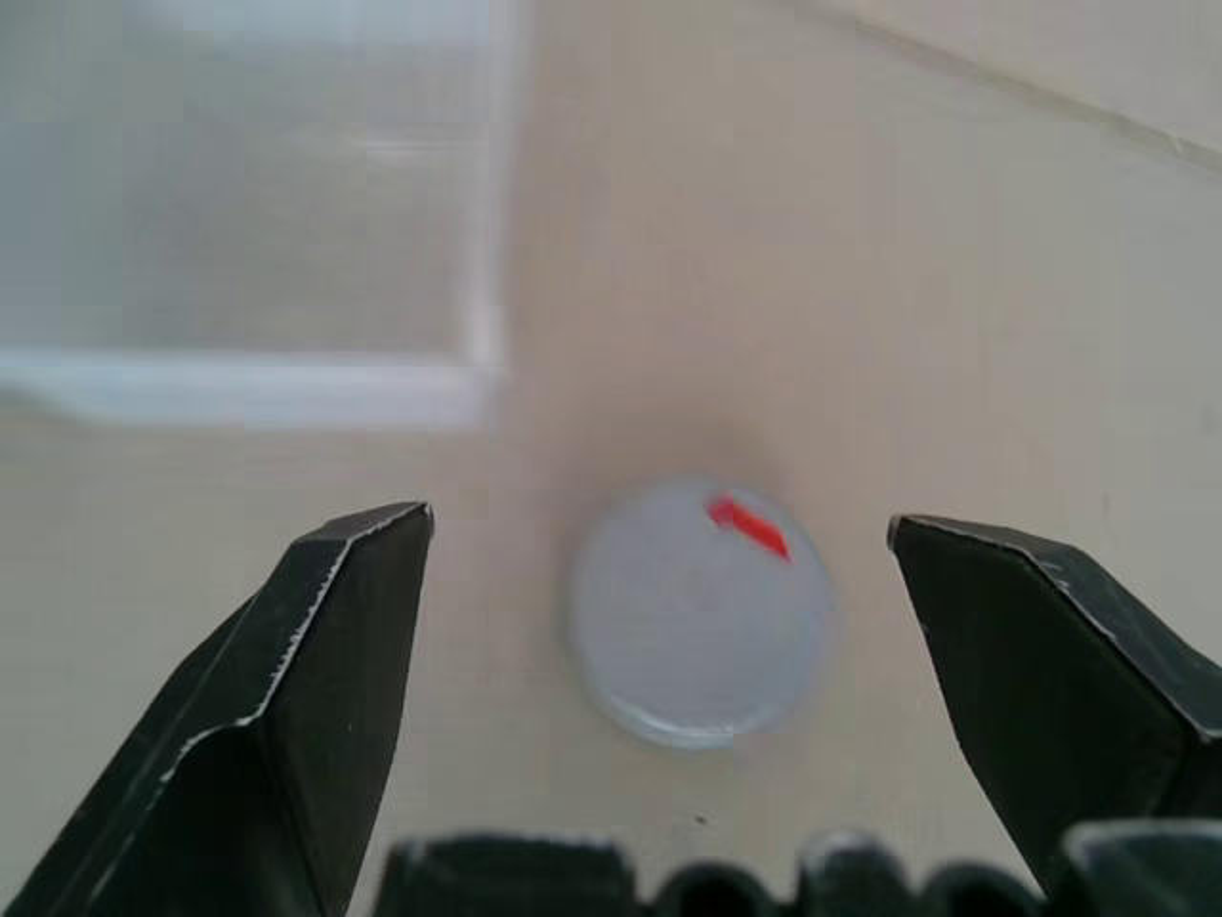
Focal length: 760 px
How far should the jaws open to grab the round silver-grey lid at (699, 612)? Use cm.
4.9 centimeters
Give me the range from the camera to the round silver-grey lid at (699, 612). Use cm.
14.6 centimeters
